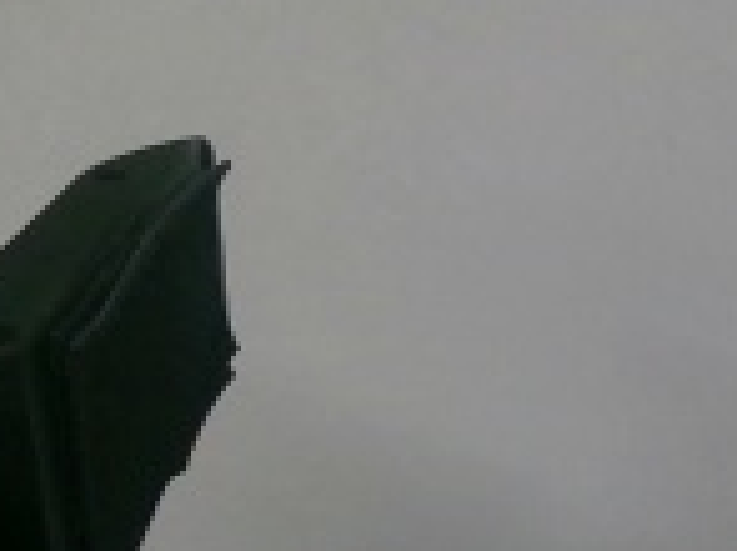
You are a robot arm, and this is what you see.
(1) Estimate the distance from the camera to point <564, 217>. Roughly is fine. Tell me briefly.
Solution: Looks like 8 inches.
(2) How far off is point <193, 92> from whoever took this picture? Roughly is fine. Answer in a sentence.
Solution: Point <193, 92> sits about 10 inches away.
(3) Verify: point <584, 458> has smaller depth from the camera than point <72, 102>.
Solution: Yes
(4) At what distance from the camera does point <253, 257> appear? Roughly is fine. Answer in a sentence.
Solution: The camera is 8 inches from point <253, 257>.
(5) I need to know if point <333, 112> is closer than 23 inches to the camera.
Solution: Yes
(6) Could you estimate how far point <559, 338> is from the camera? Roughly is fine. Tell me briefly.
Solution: 7 inches, roughly.
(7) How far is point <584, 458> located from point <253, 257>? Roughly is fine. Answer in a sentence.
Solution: The distance is about 3 inches.
